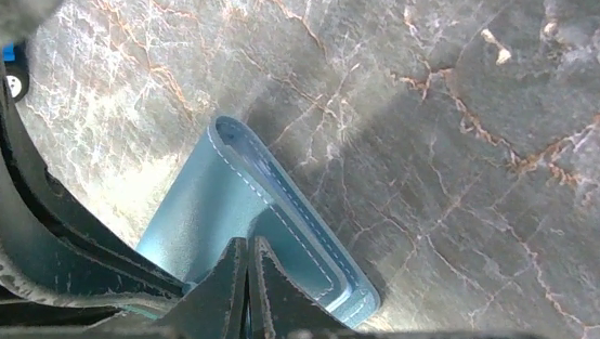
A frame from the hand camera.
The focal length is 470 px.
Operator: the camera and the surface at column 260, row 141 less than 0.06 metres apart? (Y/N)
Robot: N
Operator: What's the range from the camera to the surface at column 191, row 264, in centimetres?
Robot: 16.9
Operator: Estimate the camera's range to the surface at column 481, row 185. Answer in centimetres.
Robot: 12.1
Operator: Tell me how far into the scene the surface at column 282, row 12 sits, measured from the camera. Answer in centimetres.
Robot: 14.7
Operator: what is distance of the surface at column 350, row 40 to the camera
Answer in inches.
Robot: 5.3
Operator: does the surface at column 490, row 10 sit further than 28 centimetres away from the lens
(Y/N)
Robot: N
